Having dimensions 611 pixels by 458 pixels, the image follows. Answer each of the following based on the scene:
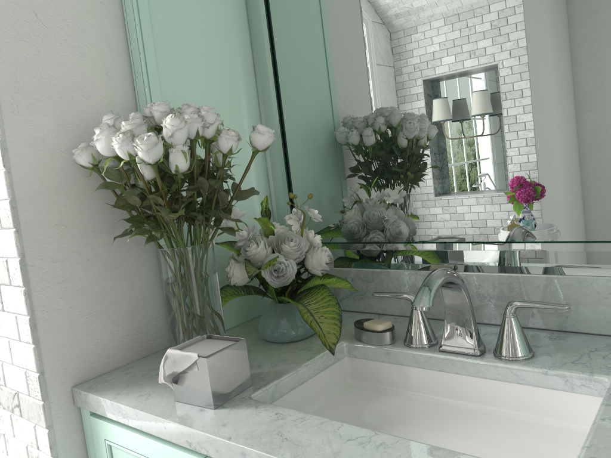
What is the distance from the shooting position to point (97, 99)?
135 centimetres

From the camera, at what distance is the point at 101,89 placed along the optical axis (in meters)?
1.35

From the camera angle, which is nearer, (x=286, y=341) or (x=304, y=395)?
(x=304, y=395)

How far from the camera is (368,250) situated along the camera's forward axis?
1.53 m

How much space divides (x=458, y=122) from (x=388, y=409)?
2.33 feet

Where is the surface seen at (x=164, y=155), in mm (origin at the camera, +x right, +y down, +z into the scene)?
(-320, -116, 1206)

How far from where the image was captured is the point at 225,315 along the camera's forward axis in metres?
1.57

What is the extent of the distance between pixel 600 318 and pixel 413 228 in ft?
1.61

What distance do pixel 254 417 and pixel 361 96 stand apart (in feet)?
2.97

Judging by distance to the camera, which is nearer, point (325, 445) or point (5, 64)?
point (325, 445)

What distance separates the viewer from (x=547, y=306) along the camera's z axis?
107cm

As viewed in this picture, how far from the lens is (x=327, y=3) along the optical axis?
152 cm

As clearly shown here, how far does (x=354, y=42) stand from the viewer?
148cm

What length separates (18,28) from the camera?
120 centimetres

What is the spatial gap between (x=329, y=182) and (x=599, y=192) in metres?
0.73

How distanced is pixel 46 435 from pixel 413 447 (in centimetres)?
87

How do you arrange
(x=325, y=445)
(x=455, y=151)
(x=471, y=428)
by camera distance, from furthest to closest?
(x=455, y=151) > (x=471, y=428) > (x=325, y=445)

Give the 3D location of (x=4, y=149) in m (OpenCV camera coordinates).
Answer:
(-0.67, -0.13, 1.17)

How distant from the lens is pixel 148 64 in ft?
4.58

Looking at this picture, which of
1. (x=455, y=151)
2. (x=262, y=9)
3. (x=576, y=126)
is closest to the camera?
(x=576, y=126)

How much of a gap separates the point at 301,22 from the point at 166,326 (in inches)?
38.2

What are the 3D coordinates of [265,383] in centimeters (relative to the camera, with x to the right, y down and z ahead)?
(-9, 38, 114)

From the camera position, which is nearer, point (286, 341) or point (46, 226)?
point (46, 226)
